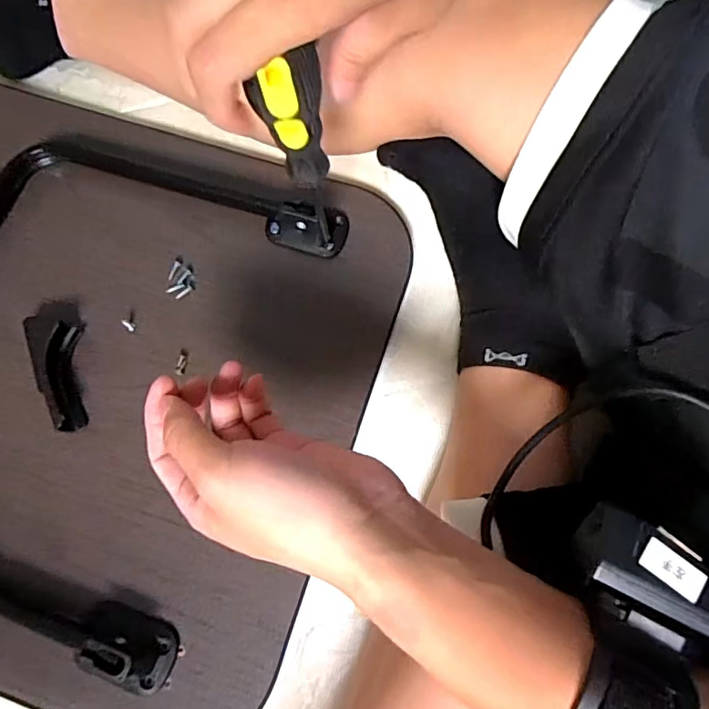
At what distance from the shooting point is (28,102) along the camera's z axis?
0.443 meters

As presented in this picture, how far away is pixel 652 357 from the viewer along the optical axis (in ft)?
1.017

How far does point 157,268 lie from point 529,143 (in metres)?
0.269

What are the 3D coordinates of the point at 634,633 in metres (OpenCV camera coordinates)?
(0.108, 0.108, 0.207)

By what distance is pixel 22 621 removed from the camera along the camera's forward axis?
0.316m

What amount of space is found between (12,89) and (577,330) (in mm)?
482

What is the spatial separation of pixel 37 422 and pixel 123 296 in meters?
0.104

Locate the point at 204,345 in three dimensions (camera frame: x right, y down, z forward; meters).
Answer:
(-0.106, -0.006, 0.380)

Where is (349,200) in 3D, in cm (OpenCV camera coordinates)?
(-0.4, -11.8, 41.1)

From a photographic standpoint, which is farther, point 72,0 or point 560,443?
point 72,0

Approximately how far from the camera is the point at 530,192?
31.9 cm

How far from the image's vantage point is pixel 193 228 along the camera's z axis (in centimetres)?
40.4

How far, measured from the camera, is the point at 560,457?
310 mm

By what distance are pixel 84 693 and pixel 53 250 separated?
0.967 ft

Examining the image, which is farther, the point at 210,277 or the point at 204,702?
the point at 210,277

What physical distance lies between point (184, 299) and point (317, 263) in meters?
0.100

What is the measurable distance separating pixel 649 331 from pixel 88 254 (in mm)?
383

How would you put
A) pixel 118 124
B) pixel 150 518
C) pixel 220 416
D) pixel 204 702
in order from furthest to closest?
1. pixel 118 124
2. pixel 150 518
3. pixel 204 702
4. pixel 220 416

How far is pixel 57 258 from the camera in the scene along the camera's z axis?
396mm

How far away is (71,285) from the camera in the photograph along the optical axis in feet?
1.286

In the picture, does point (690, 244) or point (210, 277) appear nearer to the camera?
point (690, 244)

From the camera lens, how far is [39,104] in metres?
0.443

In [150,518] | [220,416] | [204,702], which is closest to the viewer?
[220,416]
